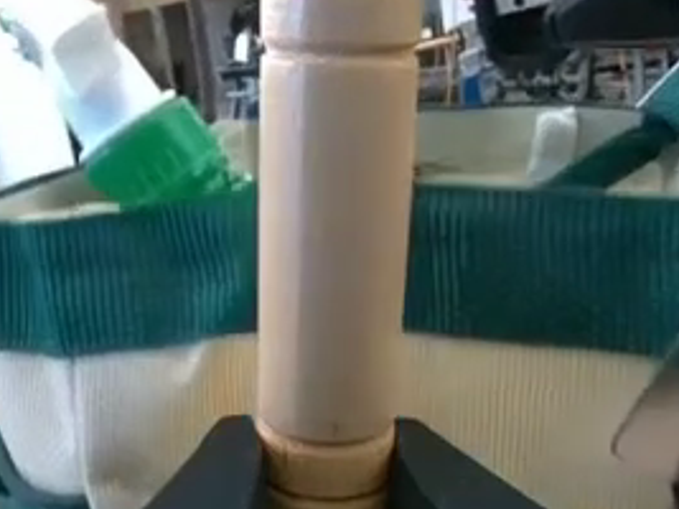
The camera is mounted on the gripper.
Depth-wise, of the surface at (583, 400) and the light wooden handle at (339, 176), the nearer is the light wooden handle at (339, 176).
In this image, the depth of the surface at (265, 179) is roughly nine centimetres.
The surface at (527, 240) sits eleven centimetres from the camera.
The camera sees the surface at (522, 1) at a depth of thirty-nine centimetres.
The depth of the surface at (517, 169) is twenty-three centimetres.
